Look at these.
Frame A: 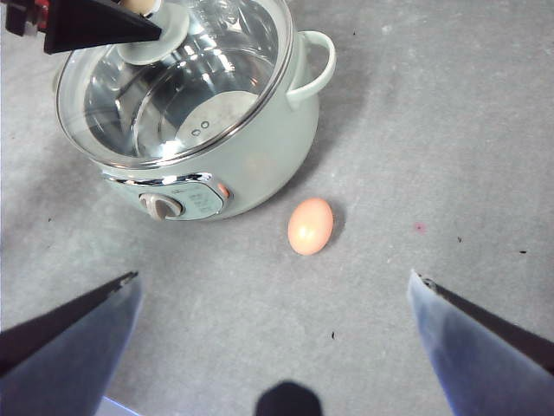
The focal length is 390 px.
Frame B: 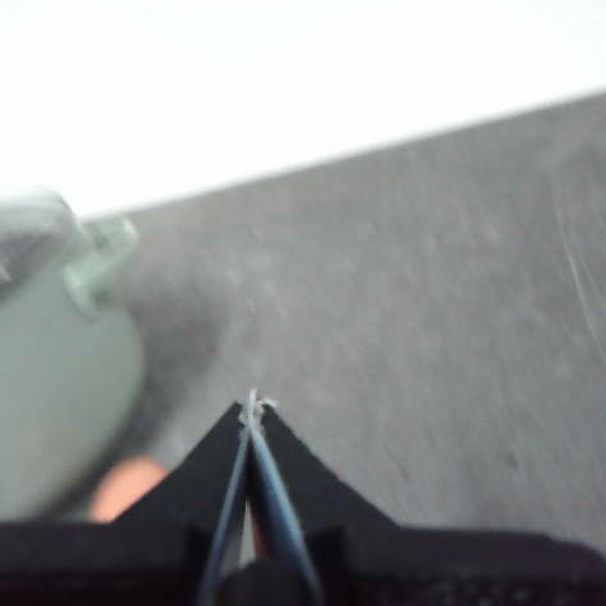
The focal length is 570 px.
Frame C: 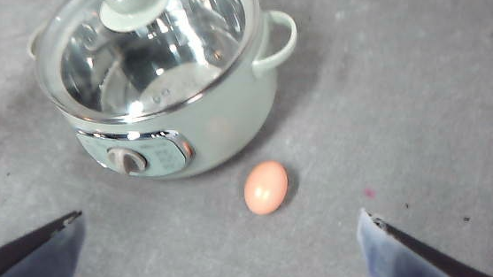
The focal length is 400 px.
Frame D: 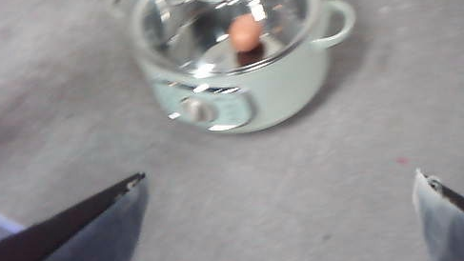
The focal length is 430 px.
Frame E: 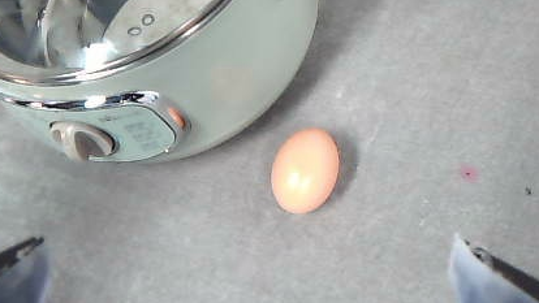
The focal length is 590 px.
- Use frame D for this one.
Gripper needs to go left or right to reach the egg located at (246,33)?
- left
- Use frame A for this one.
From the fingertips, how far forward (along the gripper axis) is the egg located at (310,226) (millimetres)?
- 223 mm
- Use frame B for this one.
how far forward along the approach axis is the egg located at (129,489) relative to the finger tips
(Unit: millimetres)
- 121 mm
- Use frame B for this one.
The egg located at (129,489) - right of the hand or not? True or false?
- false
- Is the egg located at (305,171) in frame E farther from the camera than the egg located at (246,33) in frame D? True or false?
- false
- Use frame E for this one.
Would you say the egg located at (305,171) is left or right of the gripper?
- right
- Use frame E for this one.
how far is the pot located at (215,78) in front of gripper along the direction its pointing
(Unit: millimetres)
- 228 mm
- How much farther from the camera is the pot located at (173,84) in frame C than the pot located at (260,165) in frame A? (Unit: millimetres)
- 150 mm
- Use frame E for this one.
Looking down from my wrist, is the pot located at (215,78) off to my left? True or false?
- true
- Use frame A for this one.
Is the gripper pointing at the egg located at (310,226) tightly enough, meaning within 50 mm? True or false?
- false
